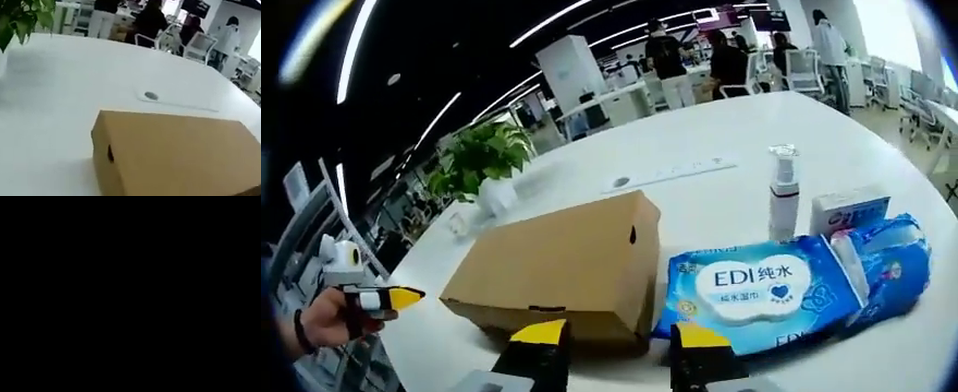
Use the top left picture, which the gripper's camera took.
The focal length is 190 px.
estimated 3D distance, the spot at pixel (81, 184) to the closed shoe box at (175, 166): 14 cm
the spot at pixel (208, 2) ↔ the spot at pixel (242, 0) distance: 125 cm
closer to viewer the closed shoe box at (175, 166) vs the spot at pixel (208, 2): the closed shoe box at (175, 166)
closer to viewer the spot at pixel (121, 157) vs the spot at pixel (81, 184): the spot at pixel (121, 157)
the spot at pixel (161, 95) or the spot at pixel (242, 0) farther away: the spot at pixel (242, 0)
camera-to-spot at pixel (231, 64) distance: 377 cm
